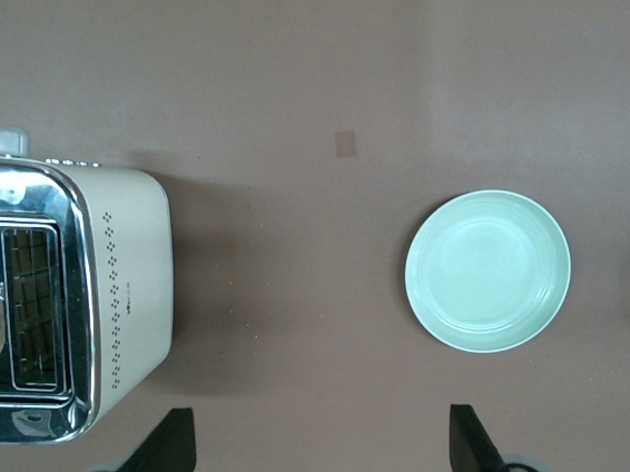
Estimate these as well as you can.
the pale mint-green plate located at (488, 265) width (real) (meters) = 0.201
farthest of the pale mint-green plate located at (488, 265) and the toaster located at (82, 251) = pale mint-green plate
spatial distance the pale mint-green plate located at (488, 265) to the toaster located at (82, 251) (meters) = 0.429
